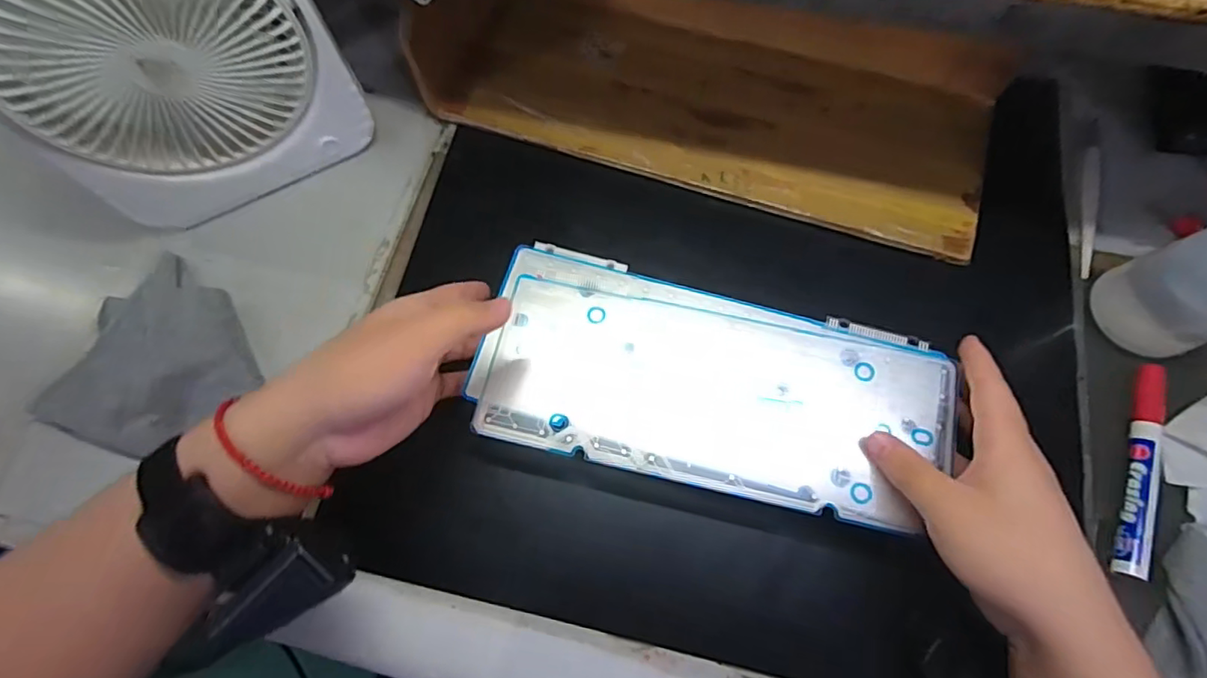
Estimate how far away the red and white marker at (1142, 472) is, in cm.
35.2
